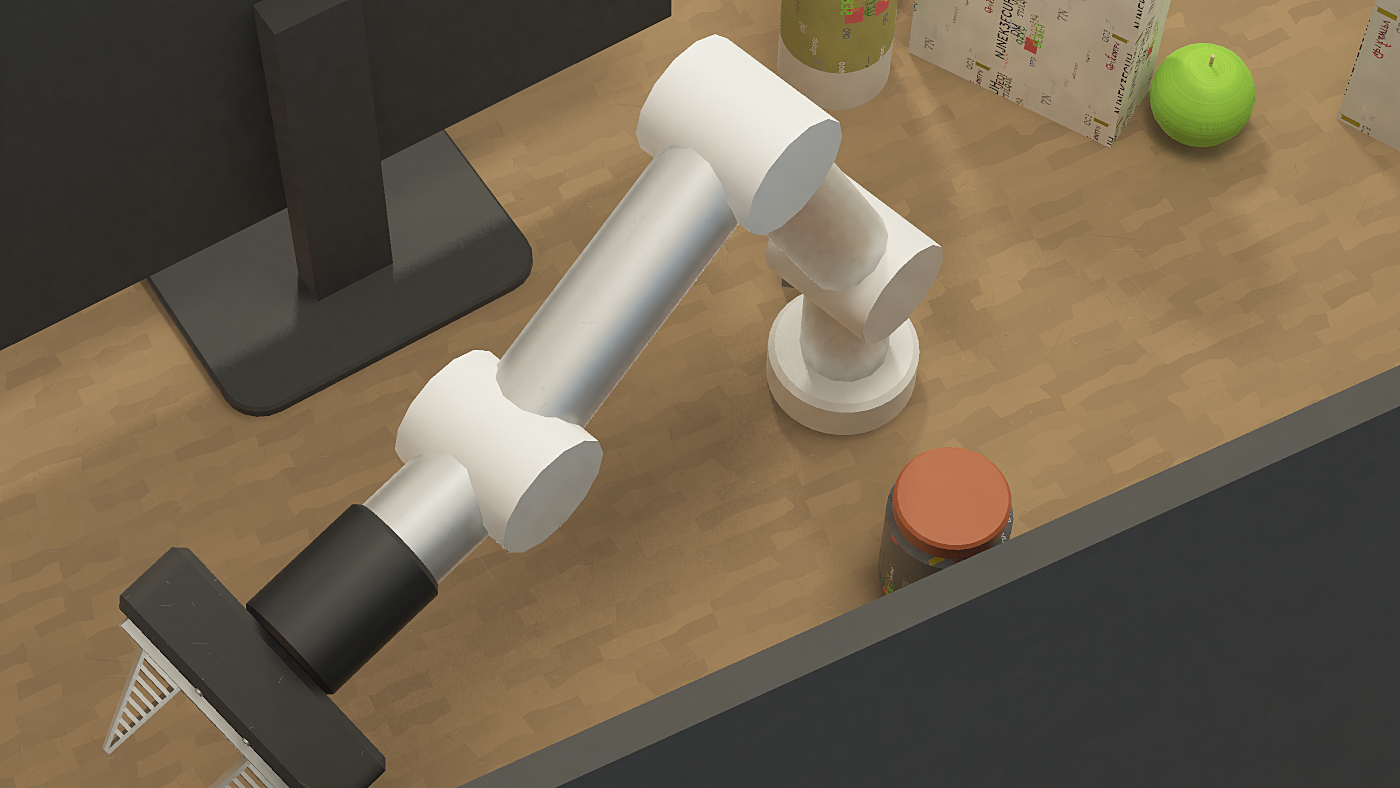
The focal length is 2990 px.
depth from camera for the spot at pixel (449, 15)
No need to be exact. Answer: From where the picture was taken, the spot at pixel (449, 15) is about 1.8 m away.
The spot at pixel (1385, 535) and the spot at pixel (1141, 255): which of them is farther from the lens? Answer: From the camera's viewpoint, the farther of the spot at pixel (1385, 535) and the spot at pixel (1141, 255) is the spot at pixel (1141, 255).
For this image, is the jar at (942, 515) less than 0.74 m away from the camera? Answer: No
Depth estimate for the spot at pixel (976, 471), please. No need to be exact. Answer: Along the camera's viewing axis, the spot at pixel (976, 471) is 1.7 m out.
Range to the monitor at (256, 134)? No need to be exact. Answer: The monitor at (256, 134) lies at roughly 1.8 m from the camera.
